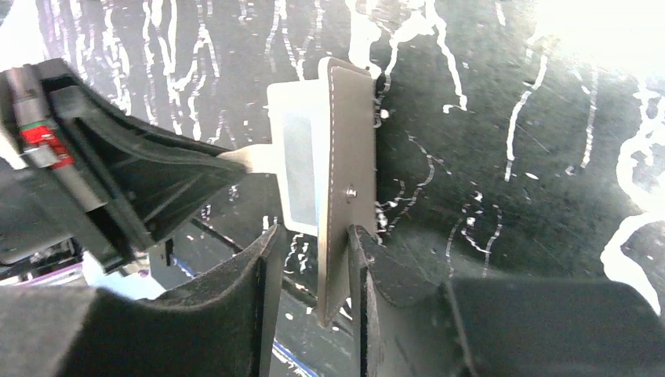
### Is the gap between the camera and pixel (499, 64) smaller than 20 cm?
Yes

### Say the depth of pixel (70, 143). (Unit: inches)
~5.6 in

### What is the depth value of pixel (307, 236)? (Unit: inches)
~9.9 in

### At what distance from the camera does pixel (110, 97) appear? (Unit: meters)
~0.402 m

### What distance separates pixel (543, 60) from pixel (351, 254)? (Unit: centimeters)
~11.3 cm

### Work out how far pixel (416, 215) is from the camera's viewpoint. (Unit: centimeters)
~19.2 cm

